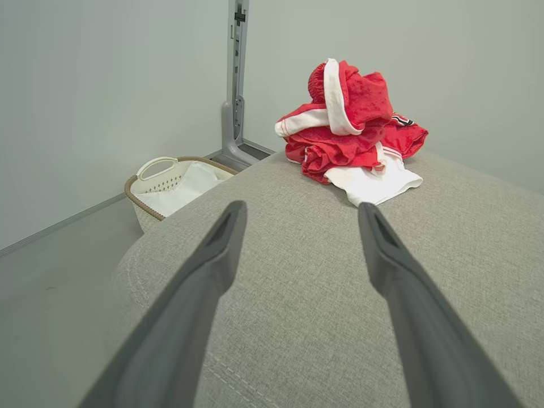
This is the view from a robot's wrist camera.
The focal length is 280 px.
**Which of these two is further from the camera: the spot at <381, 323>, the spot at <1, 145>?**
spot at <1, 145>

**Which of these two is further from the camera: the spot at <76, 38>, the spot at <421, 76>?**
spot at <421, 76>

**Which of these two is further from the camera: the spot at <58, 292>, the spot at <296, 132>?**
spot at <58, 292>

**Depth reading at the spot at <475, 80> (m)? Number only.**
0.598

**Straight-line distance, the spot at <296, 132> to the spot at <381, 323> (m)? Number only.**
0.251

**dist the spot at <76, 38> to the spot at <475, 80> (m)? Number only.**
0.858

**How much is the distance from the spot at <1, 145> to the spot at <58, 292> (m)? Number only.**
0.288

